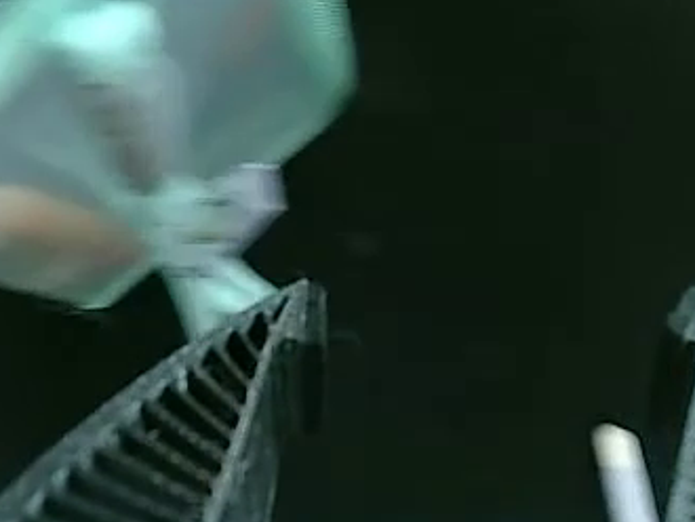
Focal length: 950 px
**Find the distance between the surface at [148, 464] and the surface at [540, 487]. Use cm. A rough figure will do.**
28 cm.

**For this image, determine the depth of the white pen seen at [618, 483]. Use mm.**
356 mm.

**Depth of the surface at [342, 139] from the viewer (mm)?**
412 mm.

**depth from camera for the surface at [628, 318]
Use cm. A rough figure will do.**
38 cm.

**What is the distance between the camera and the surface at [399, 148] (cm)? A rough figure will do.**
41 cm.

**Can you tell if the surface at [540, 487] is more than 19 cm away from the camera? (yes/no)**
Yes.

